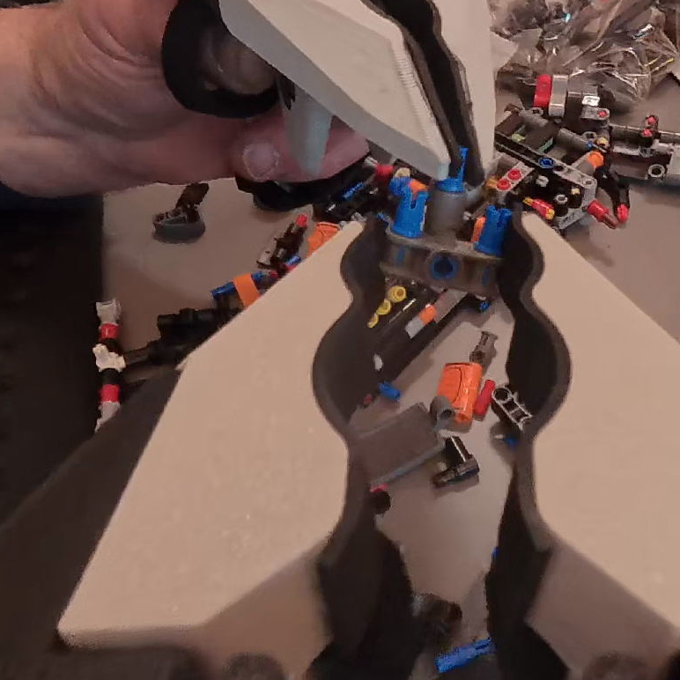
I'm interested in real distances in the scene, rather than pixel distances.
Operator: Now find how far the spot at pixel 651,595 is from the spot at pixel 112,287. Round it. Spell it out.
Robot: thirty-two centimetres
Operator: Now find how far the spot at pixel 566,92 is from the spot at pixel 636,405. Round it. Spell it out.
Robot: thirty-one centimetres
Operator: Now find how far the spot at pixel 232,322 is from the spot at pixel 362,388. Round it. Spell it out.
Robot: two centimetres
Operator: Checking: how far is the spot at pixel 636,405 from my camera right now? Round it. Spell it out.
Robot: eight centimetres
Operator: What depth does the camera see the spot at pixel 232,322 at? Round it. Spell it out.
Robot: ten centimetres
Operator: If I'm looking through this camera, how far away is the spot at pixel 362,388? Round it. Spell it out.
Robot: eleven centimetres
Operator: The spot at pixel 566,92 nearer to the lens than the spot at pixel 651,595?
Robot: no
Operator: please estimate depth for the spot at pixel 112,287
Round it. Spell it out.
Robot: thirty-five centimetres
